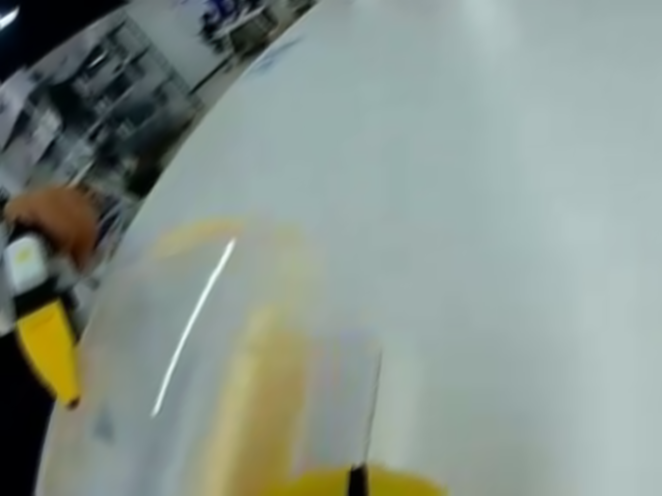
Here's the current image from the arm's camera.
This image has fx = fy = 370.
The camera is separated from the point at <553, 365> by 0.115 m.
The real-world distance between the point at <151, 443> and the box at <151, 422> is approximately 0.015 m.
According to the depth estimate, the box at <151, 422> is 0.206 m from the camera.
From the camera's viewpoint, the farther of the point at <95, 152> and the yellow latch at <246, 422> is the point at <95, 152>.
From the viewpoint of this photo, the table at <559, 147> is 0.182 m away.
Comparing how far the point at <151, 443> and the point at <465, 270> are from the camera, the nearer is the point at <465, 270>.
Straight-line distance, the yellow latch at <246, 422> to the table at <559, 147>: 0.236 m.
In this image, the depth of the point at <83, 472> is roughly 0.214 m.
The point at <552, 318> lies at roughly 0.127 m from the camera.
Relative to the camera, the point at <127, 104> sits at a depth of 4.241 m.
